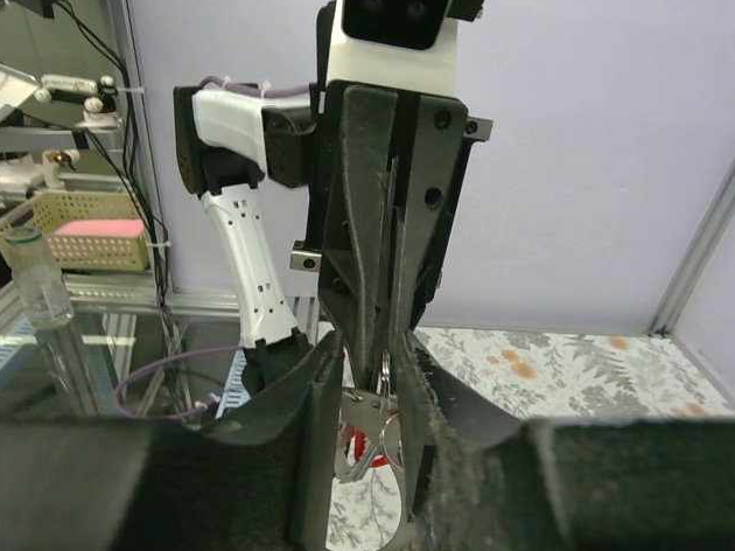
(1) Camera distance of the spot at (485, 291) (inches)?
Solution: 36 inches.
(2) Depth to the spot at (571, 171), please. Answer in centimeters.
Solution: 79 centimeters.
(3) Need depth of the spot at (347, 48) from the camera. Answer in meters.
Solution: 0.19 meters.
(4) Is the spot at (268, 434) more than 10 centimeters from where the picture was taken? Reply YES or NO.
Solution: NO.
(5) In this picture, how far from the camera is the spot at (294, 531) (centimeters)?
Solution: 7 centimeters.
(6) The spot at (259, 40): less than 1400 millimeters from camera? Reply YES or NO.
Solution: YES.
